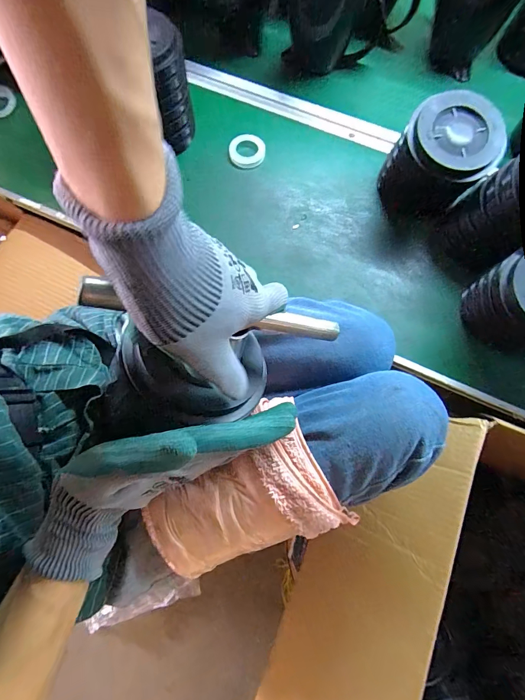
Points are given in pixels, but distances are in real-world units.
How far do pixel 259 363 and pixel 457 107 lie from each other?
42.8 cm

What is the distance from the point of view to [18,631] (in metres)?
0.218

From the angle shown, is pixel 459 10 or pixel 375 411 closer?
pixel 375 411

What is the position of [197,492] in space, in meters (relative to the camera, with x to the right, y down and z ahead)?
(-0.061, 0.135, 0.329)

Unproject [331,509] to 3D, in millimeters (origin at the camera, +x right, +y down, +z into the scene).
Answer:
(63, 145, 317)

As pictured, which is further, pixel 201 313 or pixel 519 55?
pixel 519 55

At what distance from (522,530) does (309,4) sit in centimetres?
101.8

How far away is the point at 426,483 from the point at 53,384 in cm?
45.4

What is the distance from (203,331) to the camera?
18.6 centimetres

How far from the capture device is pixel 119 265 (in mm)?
146

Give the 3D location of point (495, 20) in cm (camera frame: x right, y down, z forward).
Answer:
(38.7, -54.8, 57.9)

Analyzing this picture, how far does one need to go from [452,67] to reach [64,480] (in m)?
0.870

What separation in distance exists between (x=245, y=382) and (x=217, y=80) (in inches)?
25.00

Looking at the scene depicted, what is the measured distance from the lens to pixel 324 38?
0.600 m

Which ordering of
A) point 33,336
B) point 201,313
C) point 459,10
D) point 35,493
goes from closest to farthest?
point 201,313 → point 35,493 → point 33,336 → point 459,10

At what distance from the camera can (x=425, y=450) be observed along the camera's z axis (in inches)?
12.12

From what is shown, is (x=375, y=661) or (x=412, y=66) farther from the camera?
(x=412, y=66)

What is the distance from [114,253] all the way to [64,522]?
7.66 inches

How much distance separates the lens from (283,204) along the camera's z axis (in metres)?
0.546

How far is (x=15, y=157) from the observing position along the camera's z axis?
0.758 metres

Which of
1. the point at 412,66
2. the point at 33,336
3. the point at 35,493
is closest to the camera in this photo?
the point at 35,493

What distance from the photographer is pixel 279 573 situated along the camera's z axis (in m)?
1.078

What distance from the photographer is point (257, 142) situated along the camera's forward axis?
0.571 meters
